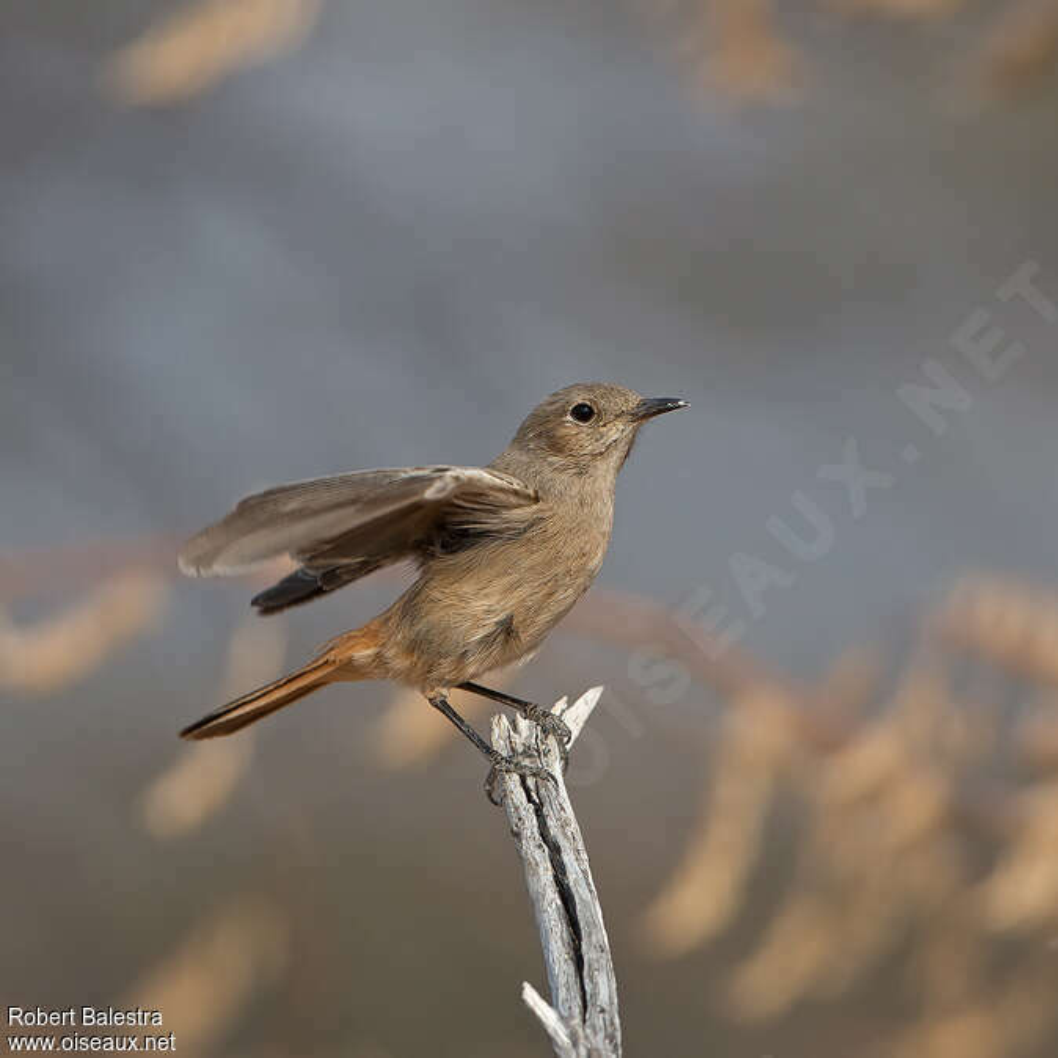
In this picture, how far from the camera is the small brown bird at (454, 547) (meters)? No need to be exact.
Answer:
0.54m
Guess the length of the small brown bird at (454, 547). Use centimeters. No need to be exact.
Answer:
14cm
